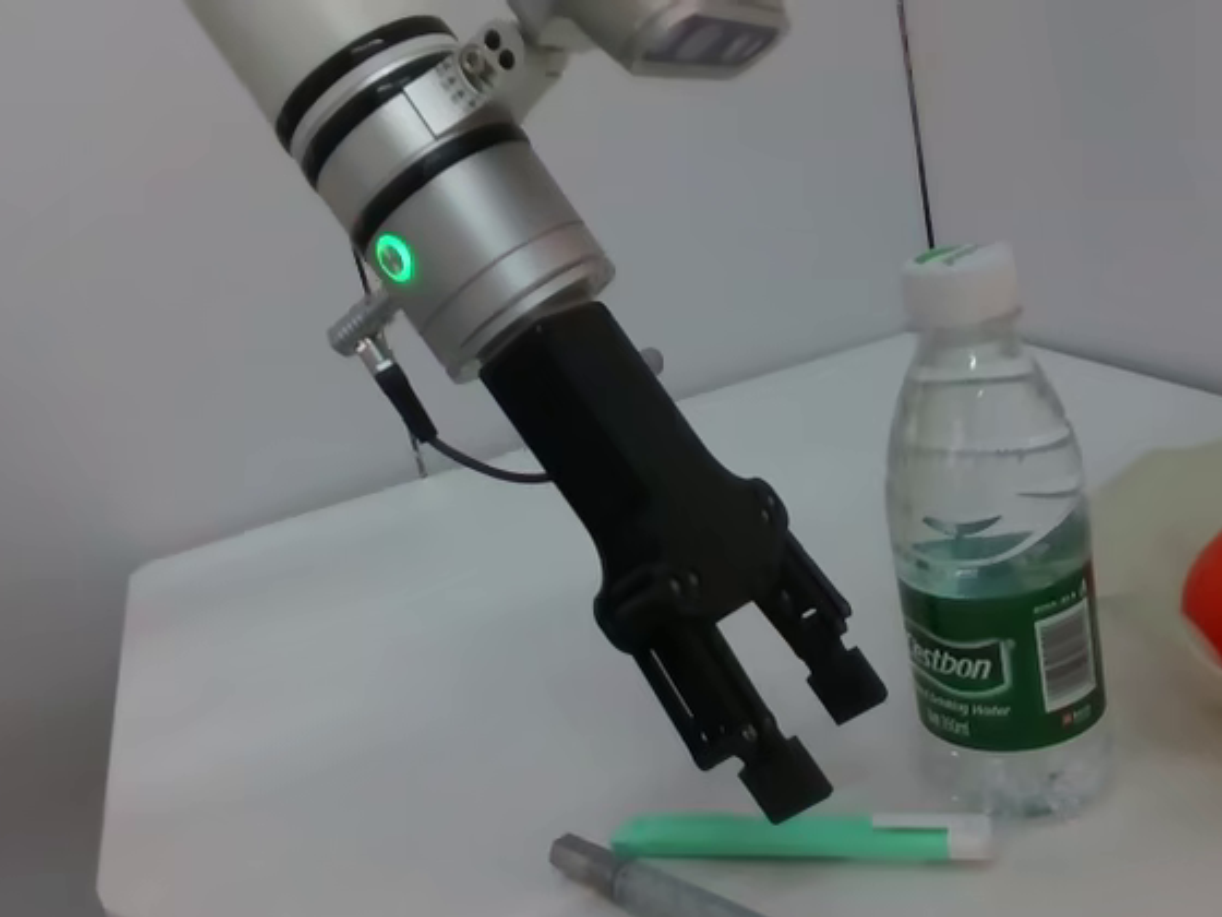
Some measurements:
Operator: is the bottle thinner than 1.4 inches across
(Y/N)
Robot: N
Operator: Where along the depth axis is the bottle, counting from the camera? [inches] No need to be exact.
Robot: 15
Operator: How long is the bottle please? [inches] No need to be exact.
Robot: 7
